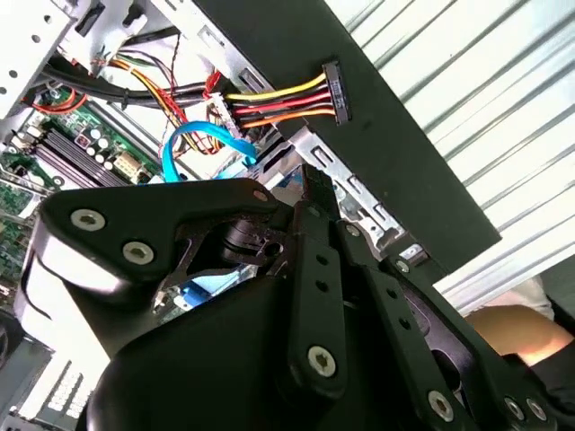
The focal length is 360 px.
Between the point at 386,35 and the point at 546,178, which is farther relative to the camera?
the point at 546,178

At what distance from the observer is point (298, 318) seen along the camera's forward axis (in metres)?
0.071

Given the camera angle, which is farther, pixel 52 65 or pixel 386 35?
pixel 386 35

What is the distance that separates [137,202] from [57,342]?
0.035m

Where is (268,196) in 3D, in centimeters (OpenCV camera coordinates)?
(-0.6, -0.6, 12.0)

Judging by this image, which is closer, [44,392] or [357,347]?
[357,347]

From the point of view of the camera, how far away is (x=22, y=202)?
0.346 meters

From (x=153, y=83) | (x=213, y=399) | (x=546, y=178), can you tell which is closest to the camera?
(x=213, y=399)

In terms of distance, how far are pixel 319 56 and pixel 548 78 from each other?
0.955 ft

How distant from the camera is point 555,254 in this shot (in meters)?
0.418

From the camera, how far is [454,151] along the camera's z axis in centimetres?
35.4

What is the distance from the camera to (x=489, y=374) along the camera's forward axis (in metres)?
0.089

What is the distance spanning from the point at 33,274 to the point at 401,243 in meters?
0.170

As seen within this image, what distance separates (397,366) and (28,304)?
82 mm

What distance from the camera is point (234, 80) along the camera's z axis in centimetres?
15.1

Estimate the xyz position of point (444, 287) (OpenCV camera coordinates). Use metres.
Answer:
(0.197, 0.093, 0.442)

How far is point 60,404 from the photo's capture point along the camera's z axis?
0.369m

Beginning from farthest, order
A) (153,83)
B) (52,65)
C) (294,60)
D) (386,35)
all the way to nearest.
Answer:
1. (386,35)
2. (153,83)
3. (52,65)
4. (294,60)

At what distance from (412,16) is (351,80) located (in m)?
0.194

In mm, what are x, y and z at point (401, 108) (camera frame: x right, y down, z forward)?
(50, -46, 154)

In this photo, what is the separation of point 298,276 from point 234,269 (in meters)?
0.033

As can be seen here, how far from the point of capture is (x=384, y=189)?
6.87 inches

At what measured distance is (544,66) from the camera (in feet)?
1.028
